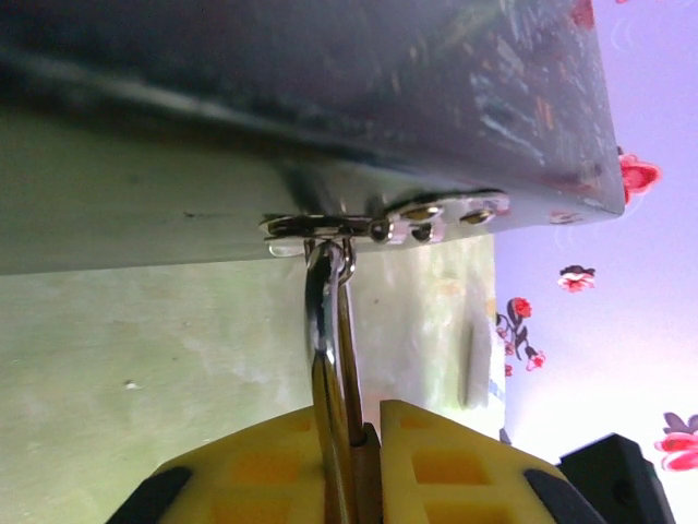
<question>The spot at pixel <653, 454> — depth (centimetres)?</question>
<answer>It's about 53.3cm away.</answer>
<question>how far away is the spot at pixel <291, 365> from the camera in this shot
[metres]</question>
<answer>0.197m or so.</answer>
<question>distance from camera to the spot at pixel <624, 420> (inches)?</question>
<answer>Its depth is about 21.6in.</answer>
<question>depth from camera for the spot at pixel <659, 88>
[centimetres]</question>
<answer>It's about 54.7cm away.</answer>
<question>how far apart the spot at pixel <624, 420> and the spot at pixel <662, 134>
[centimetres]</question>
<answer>Somewhere around 37.1cm.</answer>
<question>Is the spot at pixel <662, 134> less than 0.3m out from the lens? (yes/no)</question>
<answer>No.</answer>
